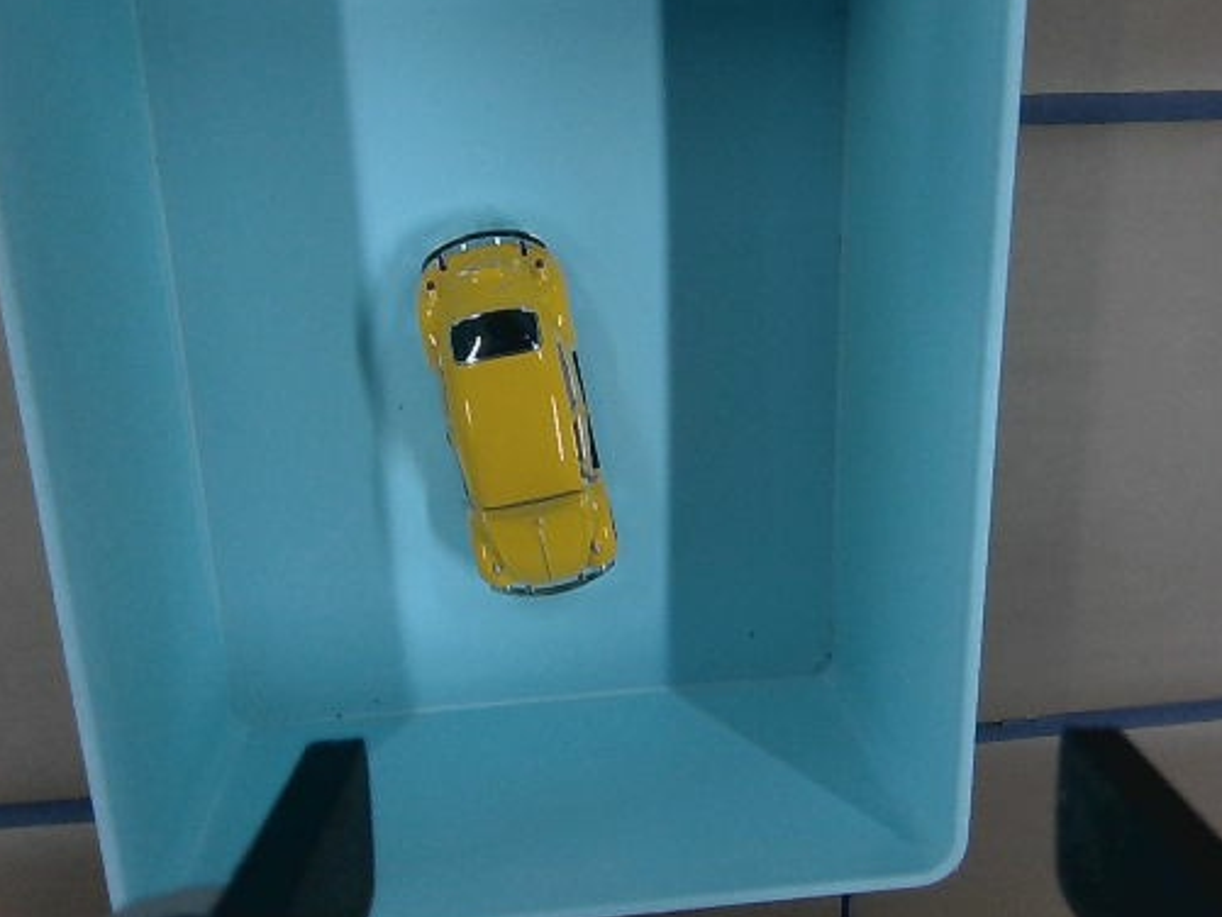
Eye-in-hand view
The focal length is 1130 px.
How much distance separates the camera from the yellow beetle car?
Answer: That's 34.1 centimeters.
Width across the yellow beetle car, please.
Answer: About 4.1 centimeters, judging by the image.
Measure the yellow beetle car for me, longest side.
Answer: It's about 12.3 centimeters long.
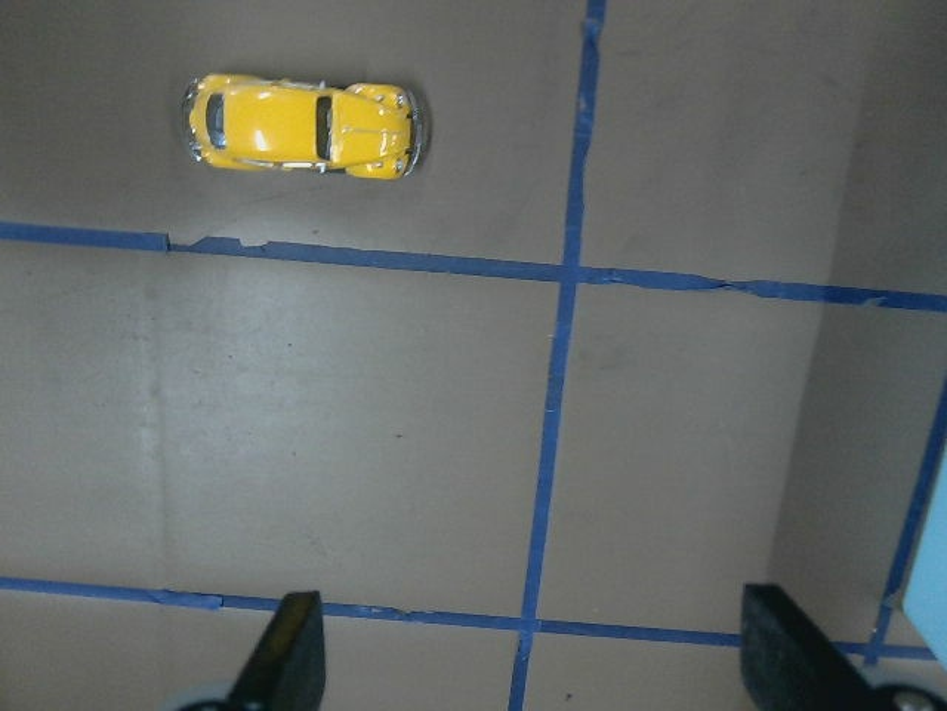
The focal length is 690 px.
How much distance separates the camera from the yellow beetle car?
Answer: That's 34.3 centimeters.
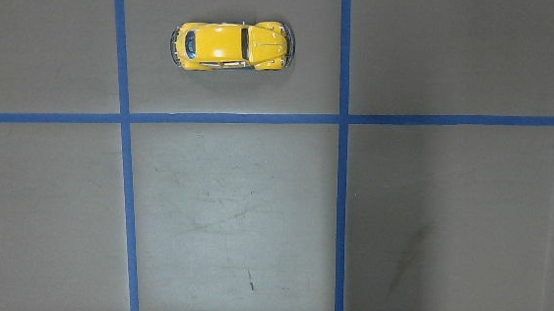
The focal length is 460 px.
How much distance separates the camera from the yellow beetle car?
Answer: That's 45.2 centimeters.
